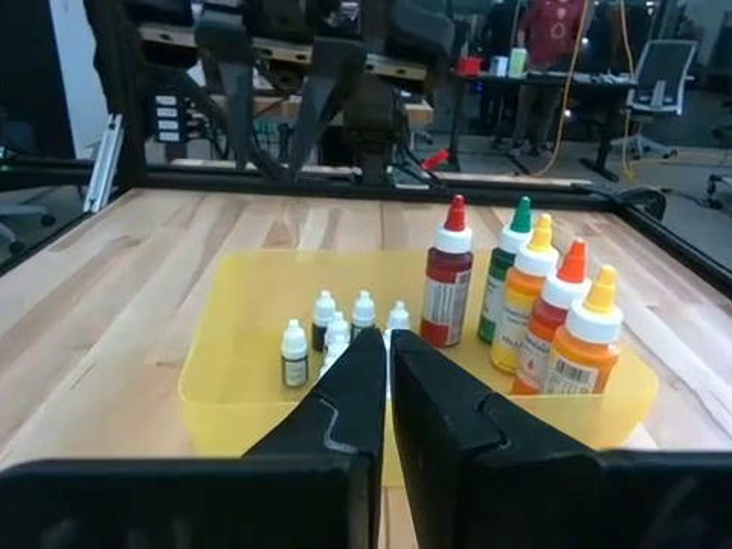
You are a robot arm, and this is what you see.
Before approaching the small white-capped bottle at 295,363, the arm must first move 5 centimeters left and 12 centimeters down.
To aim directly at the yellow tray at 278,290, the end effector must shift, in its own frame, down.
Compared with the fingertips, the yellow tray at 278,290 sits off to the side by 7 centimeters left.
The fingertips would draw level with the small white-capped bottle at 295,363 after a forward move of 20 centimeters.
